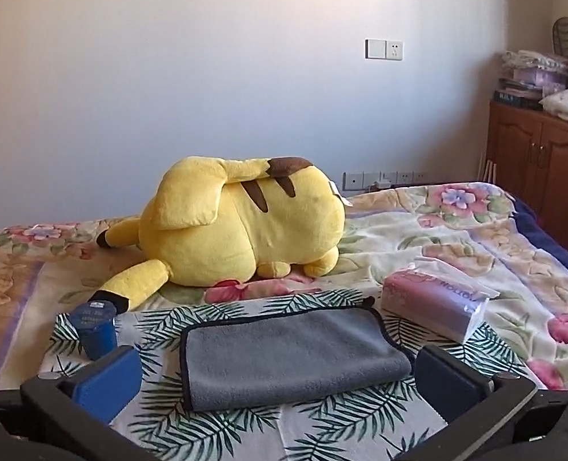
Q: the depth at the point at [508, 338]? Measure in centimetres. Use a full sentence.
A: The camera sees the point at [508, 338] at a depth of 60.1 centimetres.
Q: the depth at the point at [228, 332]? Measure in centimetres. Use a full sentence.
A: The camera sees the point at [228, 332] at a depth of 59.4 centimetres.
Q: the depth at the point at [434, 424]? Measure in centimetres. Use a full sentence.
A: The camera sees the point at [434, 424] at a depth of 43.5 centimetres.
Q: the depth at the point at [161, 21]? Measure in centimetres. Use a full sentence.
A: The camera sees the point at [161, 21] at a depth of 146.2 centimetres.
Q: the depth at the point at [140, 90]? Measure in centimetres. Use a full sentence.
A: The camera sees the point at [140, 90] at a depth of 155.4 centimetres.
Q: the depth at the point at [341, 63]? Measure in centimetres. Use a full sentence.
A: The camera sees the point at [341, 63] at a depth of 165.4 centimetres.
